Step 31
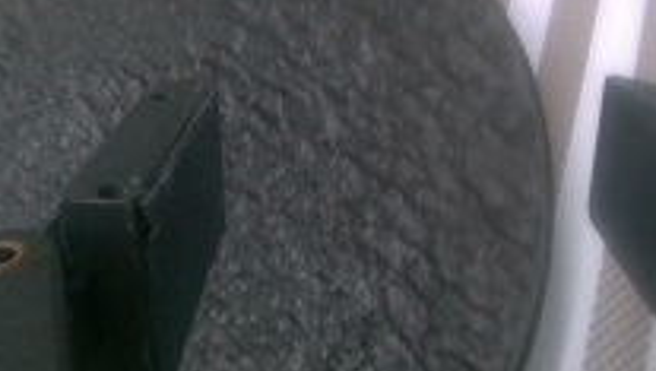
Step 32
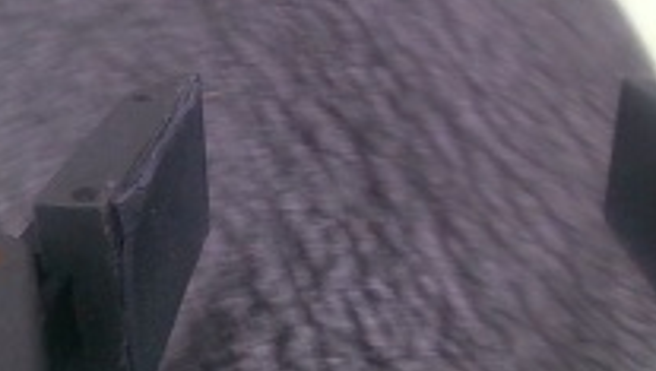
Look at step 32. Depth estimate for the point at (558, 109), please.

0.182 metres

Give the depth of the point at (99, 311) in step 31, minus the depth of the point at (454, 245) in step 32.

-0.081 metres

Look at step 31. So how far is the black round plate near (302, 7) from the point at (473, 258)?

0.084 metres

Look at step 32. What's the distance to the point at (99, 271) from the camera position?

0.073 metres

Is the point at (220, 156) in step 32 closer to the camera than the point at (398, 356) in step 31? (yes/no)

no

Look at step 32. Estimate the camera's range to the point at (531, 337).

0.154 metres

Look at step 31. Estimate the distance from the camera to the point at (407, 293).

0.140 metres

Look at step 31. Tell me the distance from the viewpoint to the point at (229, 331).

0.152 metres

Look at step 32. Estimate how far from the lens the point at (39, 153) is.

0.150 metres

